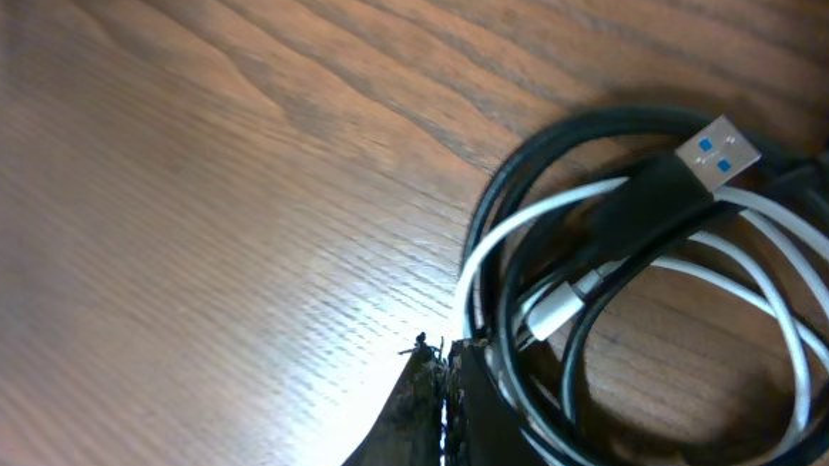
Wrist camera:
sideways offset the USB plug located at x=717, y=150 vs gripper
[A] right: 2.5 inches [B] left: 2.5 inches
A
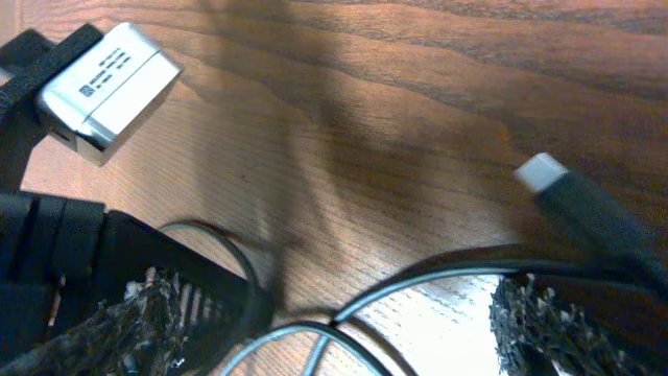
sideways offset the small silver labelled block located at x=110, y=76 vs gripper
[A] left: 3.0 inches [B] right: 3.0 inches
A
